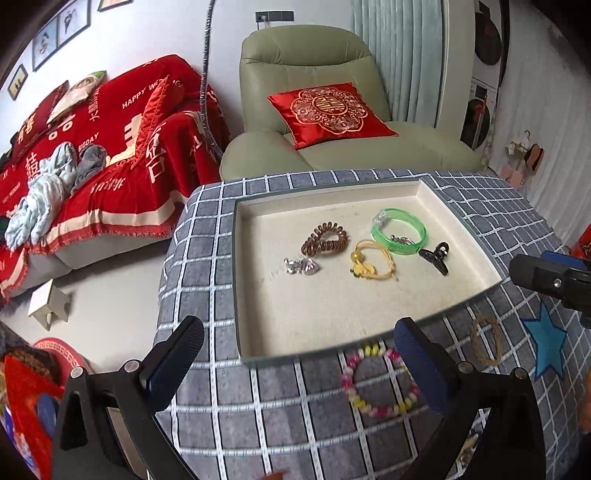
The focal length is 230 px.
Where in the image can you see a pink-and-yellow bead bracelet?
(377, 380)

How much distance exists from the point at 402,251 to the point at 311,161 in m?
0.492

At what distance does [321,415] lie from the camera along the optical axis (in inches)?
5.82

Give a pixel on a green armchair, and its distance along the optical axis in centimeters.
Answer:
[314,110], 75.0 centimeters

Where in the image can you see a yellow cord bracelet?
[373,260]

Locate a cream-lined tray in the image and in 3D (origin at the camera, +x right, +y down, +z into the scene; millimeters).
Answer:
[281,318], at (-16, 62, 208)

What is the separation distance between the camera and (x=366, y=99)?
95.0 centimetres

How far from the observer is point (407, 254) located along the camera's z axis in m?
0.250

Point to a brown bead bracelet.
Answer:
[487,340]

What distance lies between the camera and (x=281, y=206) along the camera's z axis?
1.014 ft

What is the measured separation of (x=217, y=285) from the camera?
0.785ft

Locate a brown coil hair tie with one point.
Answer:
(324,239)

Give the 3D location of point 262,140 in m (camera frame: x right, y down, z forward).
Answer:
(-0.117, -0.372, 0.683)

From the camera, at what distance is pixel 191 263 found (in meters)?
0.254

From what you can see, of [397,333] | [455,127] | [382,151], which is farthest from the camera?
[455,127]

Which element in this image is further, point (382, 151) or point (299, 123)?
point (299, 123)

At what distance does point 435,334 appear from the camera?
185 mm

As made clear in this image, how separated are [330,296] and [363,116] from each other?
83.7 cm

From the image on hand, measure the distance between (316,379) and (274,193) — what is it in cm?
22.8

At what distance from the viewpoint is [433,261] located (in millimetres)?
235

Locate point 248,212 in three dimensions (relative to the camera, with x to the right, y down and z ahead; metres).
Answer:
(-0.068, -0.055, 0.304)

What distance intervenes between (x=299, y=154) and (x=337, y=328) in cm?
61.8

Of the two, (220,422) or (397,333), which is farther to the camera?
(220,422)
